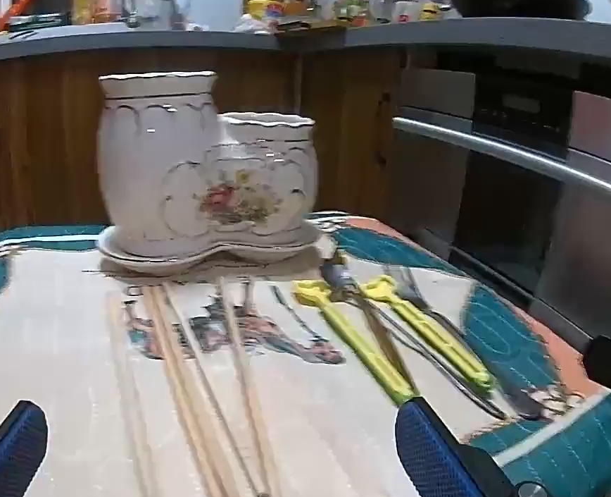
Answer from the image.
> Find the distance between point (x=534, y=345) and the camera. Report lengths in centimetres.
27.8 cm
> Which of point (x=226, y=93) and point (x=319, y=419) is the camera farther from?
point (x=226, y=93)
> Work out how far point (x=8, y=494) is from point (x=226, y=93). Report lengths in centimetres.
118.0 cm
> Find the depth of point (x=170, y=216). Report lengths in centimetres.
29.3 cm
